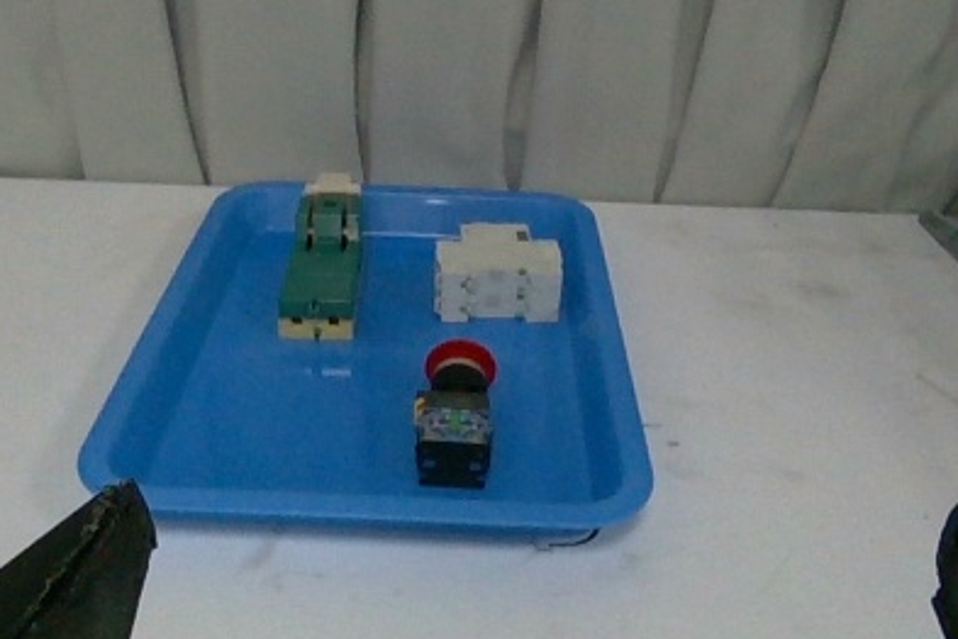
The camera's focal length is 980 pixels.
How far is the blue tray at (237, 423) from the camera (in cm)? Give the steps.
True size ≈ 26.0 cm
Opposite edges: (138, 345), (627, 369)
Apparent size = sqrt((627 - 138)^2 + (369 - 345)^2) = 490 px
Distance = focal length * true size / apparent size = 980 * 26.0 / 490 = 52.0 cm
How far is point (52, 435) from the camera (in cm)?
50.3
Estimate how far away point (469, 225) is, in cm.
62.6
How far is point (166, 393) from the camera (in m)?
0.513
